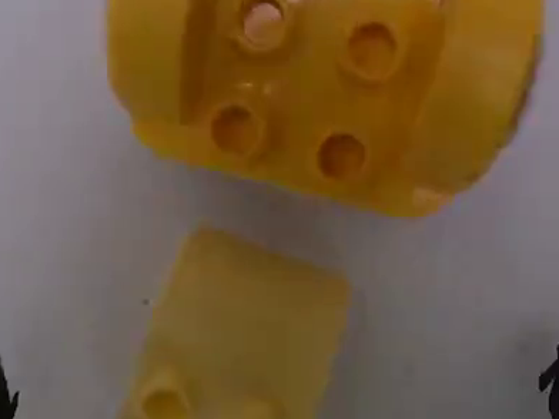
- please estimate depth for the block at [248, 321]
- The depth is 3.9in.
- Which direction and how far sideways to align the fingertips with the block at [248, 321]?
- It's 0.2in left.
